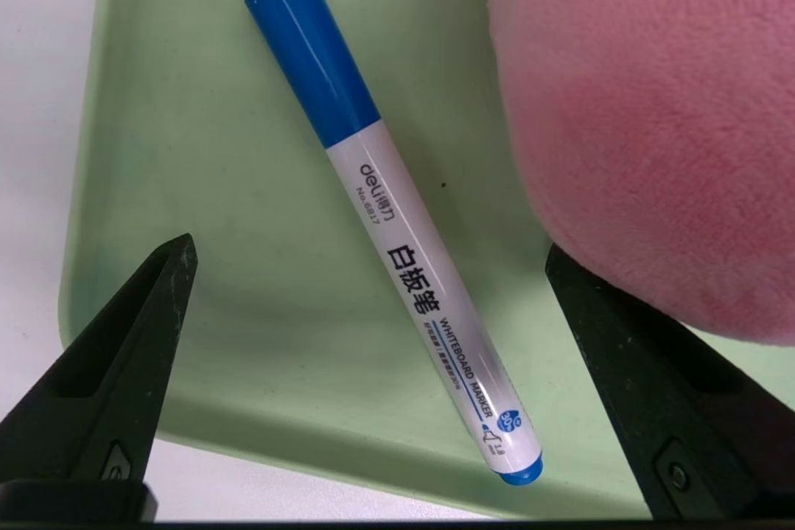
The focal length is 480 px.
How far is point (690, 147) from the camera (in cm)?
6.0
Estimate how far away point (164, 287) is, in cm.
9.9
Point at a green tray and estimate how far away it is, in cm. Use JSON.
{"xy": [309, 392], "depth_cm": 14.1}
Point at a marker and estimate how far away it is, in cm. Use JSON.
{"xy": [295, 22], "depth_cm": 10.3}
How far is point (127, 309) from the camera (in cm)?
9.2
